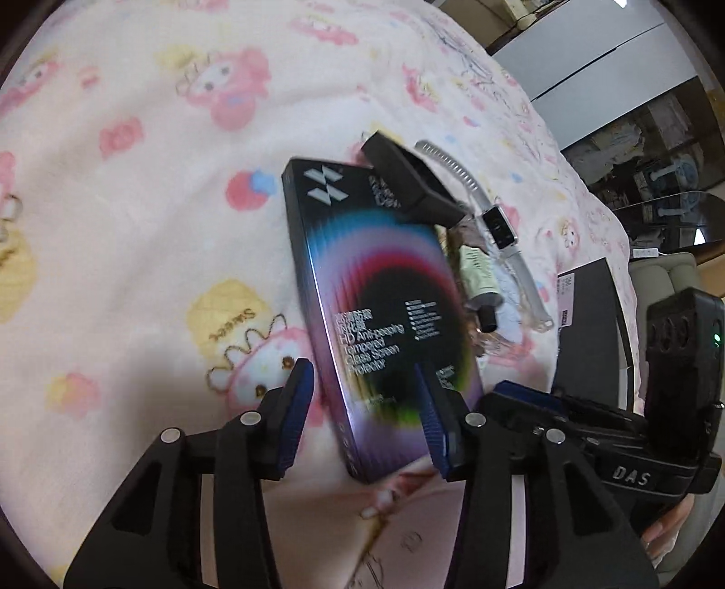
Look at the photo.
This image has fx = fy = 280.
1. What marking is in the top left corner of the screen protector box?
A white zigzag-like geometric logo
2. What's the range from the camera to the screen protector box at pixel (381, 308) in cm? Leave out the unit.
15.1
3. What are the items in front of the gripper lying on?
They're lying on a pale fabric sheet, like bedding, with a cartoon print.
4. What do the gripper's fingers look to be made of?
They look like black plastic, with metal screws or pins at the joints.
